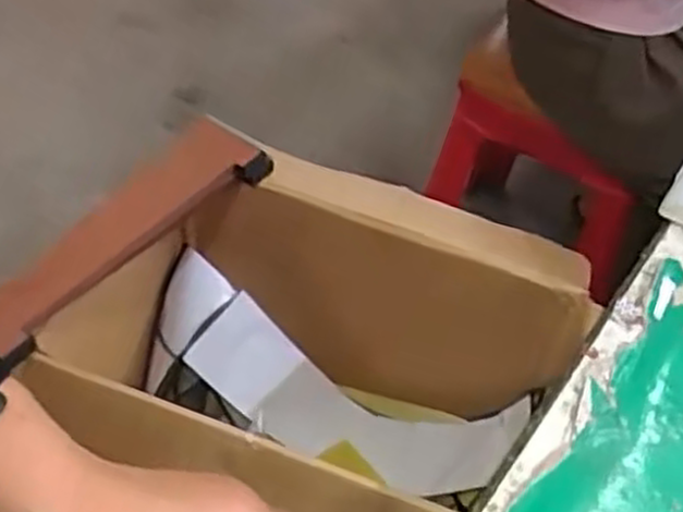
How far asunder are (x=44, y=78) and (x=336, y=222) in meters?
1.289

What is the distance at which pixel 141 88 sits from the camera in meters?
1.868

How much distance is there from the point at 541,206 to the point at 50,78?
3.686 ft

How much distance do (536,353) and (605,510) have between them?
280 millimetres

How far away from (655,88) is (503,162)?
2.089ft

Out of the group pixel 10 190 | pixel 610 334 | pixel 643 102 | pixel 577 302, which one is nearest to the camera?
pixel 610 334

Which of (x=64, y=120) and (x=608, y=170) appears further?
(x=64, y=120)

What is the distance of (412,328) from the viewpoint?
35.36 inches

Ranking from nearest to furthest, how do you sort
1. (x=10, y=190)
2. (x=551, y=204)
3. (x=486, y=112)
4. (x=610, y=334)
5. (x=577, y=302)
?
(x=610, y=334) < (x=577, y=302) < (x=486, y=112) < (x=551, y=204) < (x=10, y=190)

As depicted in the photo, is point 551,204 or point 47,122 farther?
point 47,122

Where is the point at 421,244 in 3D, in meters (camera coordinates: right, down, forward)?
(0.080, -0.011, 0.839)

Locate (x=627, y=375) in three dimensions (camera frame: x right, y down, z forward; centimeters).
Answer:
(22.2, 9.2, 63.8)

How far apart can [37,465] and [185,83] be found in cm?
159.2

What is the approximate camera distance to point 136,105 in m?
1.857

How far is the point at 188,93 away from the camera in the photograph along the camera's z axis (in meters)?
1.855

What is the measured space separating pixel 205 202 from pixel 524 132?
488 millimetres

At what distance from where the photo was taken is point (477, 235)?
0.915m

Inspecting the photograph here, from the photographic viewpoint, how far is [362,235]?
2.818 feet

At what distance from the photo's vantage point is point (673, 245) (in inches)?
28.85

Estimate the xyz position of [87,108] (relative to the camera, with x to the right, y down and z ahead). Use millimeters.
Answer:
(-558, -325, 1876)

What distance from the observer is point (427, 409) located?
1036 millimetres

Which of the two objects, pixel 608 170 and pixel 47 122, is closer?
pixel 608 170

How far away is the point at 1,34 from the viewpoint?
194.3 cm
